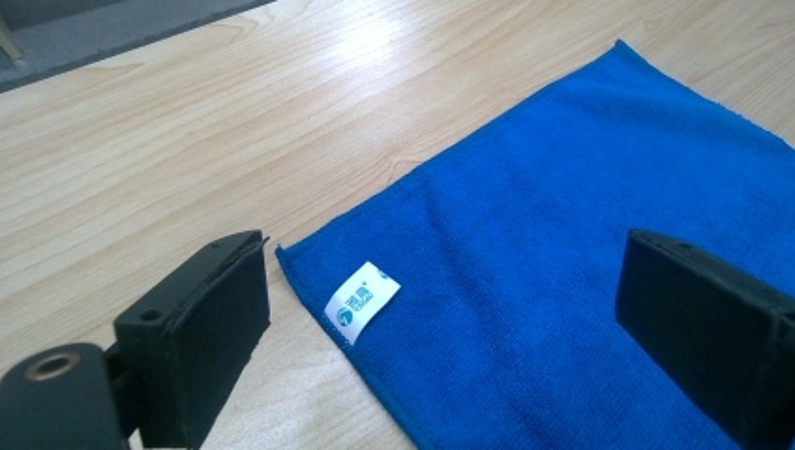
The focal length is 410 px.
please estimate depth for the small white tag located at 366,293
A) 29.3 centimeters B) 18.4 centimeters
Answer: B) 18.4 centimeters
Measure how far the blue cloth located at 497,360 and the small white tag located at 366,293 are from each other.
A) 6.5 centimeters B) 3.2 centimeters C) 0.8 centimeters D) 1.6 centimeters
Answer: A) 6.5 centimeters
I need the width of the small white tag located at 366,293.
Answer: 1.9 centimeters
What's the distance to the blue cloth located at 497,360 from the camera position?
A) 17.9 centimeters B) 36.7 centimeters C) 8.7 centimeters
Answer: A) 17.9 centimeters
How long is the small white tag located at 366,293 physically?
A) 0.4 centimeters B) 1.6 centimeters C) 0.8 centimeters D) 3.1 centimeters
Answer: D) 3.1 centimeters
